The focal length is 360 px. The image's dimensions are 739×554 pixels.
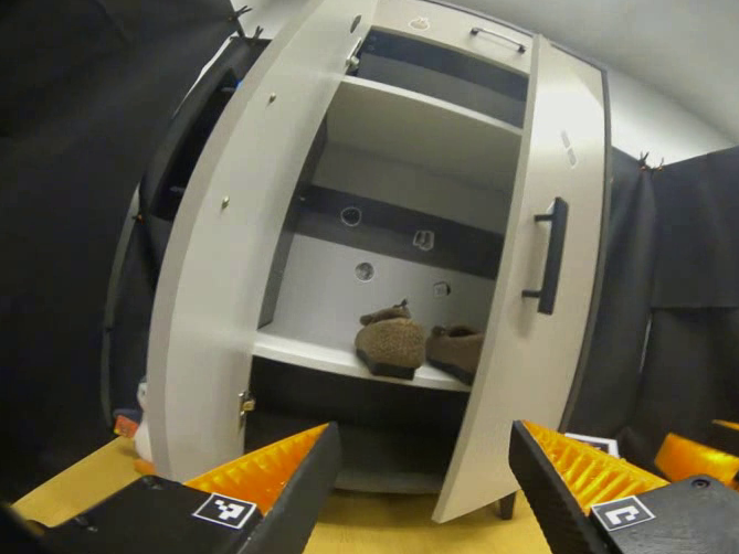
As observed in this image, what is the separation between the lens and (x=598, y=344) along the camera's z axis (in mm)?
946

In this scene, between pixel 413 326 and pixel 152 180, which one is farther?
pixel 152 180

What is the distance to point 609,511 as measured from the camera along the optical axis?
5.5cm

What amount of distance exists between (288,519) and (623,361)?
1.258 metres

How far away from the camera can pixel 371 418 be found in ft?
2.404

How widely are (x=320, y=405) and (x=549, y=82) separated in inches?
32.59

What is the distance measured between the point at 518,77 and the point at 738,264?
97.8cm

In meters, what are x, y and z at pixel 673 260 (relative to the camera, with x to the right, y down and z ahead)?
(1.078, -0.065, 0.920)

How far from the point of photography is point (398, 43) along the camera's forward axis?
55.7cm

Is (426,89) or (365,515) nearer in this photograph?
(365,515)

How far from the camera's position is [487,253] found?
0.817m

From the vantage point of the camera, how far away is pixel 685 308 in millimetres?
847

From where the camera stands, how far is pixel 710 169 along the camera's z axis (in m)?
0.781

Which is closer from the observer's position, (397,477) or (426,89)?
(397,477)

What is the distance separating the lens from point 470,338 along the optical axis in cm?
48.9

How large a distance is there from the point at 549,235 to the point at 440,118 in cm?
31.6

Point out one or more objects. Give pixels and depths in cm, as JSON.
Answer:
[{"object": "shoe cabinet", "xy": [443, 131], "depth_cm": 60.9}]

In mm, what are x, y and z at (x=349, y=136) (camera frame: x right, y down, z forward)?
(-55, -351, 725)
